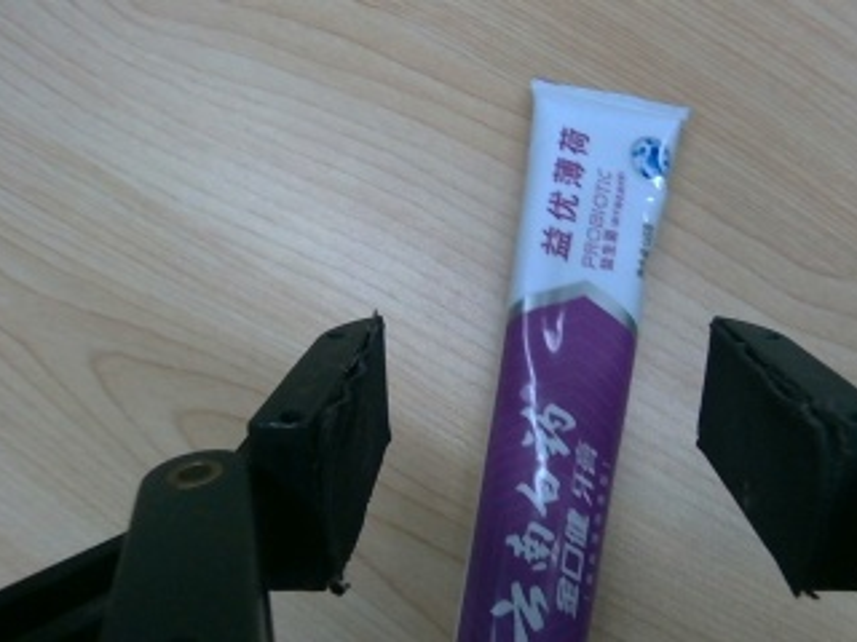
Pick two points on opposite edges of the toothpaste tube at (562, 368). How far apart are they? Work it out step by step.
Real size ≈ 3.4 cm
Endpoints: (503, 361), (631, 378)
Size in the image = √((631 − 503)² + (378 − 361)²) = 129 px
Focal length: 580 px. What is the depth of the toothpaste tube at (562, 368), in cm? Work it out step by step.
Distance = focal length × real size ÷ size in the image = 580 × 3.4 ÷ 129 = 15.3 cm
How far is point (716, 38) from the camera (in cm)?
18.7
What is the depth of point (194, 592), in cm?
5.0
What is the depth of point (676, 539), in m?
0.158
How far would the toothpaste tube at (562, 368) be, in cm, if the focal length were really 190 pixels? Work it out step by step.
Distance = focal length × real size ÷ size in the image = 190 × 3.4 ÷ 129 = 5.0 cm
